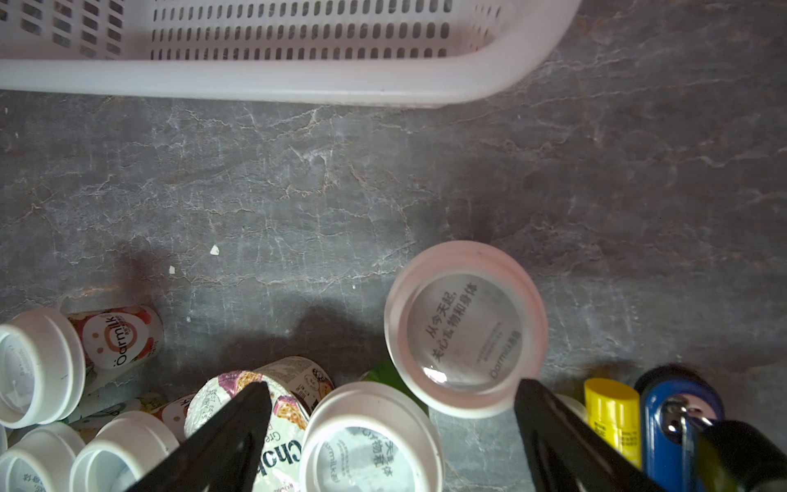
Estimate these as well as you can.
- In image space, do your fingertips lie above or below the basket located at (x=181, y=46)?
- Below
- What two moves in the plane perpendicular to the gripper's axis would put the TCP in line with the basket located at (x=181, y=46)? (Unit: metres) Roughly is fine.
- 0.18 metres left, 0.12 metres up
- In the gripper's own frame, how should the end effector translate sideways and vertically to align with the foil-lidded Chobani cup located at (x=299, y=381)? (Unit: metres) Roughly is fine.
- 0.06 metres left, 0.07 metres down
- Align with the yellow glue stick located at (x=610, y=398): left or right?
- Right
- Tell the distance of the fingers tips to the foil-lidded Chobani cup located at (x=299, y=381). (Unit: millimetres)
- About 109 millimetres
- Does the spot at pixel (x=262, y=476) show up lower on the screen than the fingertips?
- Yes
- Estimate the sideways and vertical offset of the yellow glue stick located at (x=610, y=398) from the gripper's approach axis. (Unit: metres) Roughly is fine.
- 0.12 metres right, 0.05 metres down
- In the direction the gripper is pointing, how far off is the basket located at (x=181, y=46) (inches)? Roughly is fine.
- About 8 inches
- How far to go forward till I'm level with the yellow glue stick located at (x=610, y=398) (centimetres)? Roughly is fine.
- About 4 centimetres
